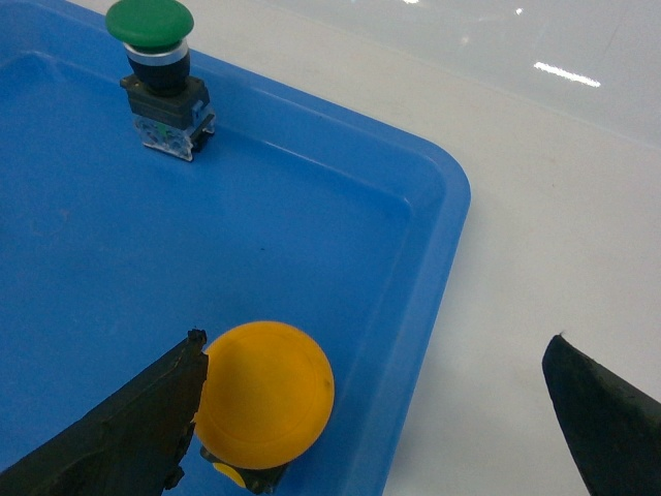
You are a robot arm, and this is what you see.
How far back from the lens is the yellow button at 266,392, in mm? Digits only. 107
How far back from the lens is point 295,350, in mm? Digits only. 113
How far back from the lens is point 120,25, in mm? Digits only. 182
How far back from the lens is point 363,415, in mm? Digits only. 158
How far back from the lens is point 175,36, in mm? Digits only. 185
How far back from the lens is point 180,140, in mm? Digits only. 229
